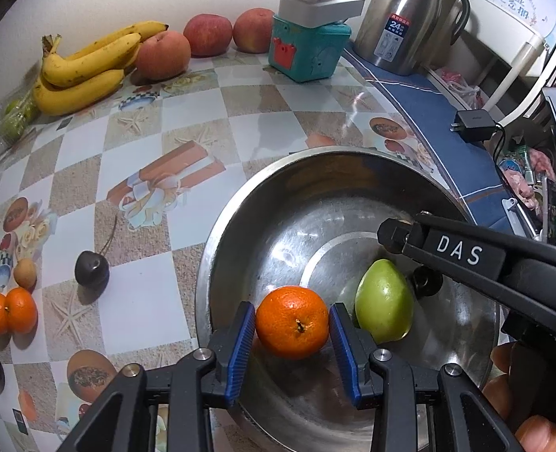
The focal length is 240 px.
Operator: Say whether the green fruit seen at 384,302 sits closer to the lens than the surface at 297,192 does. (Y/N)
Robot: Y
Operator: For the steel bowl seen at 222,249 and the surface at 173,49, whose distance to the camera is larger?
Robot: The surface at 173,49
Operator: The surface at 224,69 or the mandarin seen at 293,322, farther from camera?
Robot: The surface at 224,69
